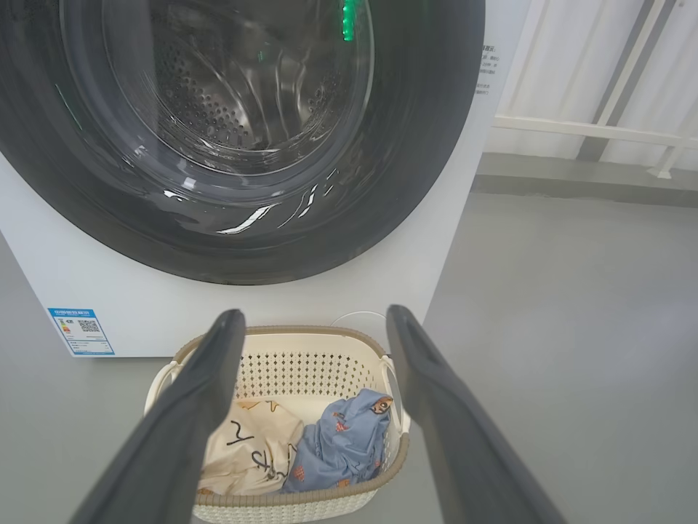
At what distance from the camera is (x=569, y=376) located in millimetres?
658

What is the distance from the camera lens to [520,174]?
1264 millimetres

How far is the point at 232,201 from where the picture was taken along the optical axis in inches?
16.48

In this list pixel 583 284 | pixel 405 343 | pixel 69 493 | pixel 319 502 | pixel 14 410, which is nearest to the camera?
pixel 405 343

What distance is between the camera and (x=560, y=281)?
2.920ft

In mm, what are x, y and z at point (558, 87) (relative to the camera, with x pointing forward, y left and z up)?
(1194, -690, 575)

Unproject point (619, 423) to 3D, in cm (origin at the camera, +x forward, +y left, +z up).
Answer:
(58.9, -43.1, -25.8)

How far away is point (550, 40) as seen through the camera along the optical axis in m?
1.104

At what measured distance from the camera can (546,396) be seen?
2.029 ft

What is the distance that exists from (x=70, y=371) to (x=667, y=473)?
912 millimetres

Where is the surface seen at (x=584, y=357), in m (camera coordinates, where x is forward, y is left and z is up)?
(0.697, -0.442, -0.180)

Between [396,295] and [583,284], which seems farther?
[583,284]

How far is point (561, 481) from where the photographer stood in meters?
0.505

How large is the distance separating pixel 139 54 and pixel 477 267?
80.0 centimetres

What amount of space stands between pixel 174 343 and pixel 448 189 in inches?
18.01

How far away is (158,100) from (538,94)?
123.6cm

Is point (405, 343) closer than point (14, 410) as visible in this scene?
Yes

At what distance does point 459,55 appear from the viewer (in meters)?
0.313

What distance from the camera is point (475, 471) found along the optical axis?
66mm

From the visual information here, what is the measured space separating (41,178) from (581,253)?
115.7 centimetres

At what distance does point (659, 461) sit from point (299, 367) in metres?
0.554

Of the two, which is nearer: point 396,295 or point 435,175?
point 435,175

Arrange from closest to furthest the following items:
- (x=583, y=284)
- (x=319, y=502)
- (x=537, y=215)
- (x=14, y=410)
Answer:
(x=319, y=502), (x=14, y=410), (x=583, y=284), (x=537, y=215)
